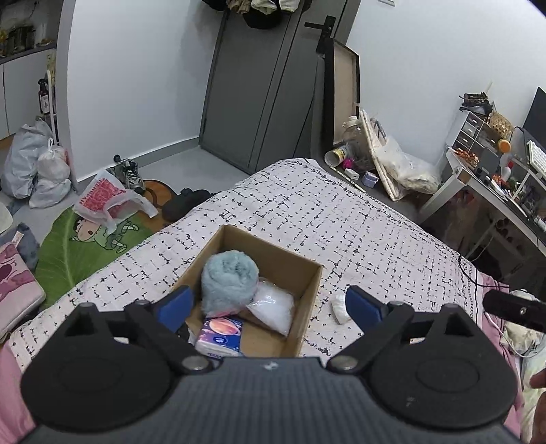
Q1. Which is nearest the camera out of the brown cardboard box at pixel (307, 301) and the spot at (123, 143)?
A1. the brown cardboard box at pixel (307, 301)

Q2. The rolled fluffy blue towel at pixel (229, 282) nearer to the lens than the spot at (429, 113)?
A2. yes

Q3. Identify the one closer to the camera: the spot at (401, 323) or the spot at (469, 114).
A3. the spot at (401, 323)

